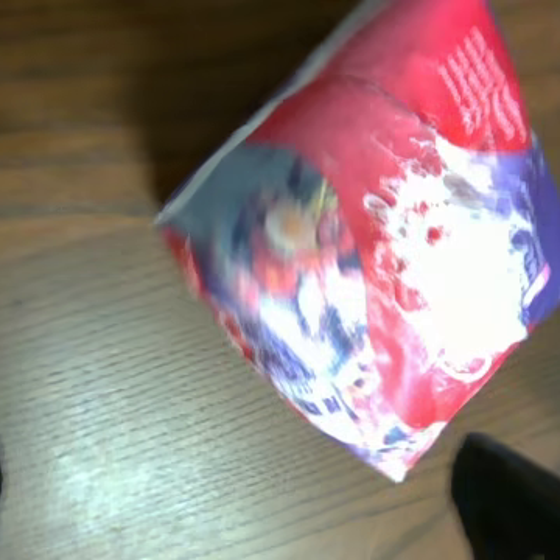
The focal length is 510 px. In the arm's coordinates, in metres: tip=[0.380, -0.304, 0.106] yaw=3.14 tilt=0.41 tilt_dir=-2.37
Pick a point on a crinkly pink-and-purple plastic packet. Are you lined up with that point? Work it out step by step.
Crinkly pink-and-purple plastic packet: pixel (367, 227)
Where the gripper would land: (138, 317)
Error right in the image ≈ 0.050 m
Error up in the image ≈ 0.040 m
Image right, in the arm's axes = (cos(yaw), sin(yaw)) = (cos(3.14), sin(3.14)) = (-1.000, 0.002)
Image up, in the arm's axes = (-sin(yaw), cos(yaw)) = (-0.002, -1.000)
Move = error right × image right + error up × image up = 0.050 × (-1.000, 0.002) + 0.040 × (-0.002, -1.000) = (-0.050, -0.040) m
New position = tip + move = (0.380, -0.304) + (-0.050, -0.040) = (0.330, -0.344) m
Length of the move = √((-0.050)² + (-0.040)²) = 0.064 m
Lined up (within 0.02 m)? 0.064 ≥ 0.02, so no
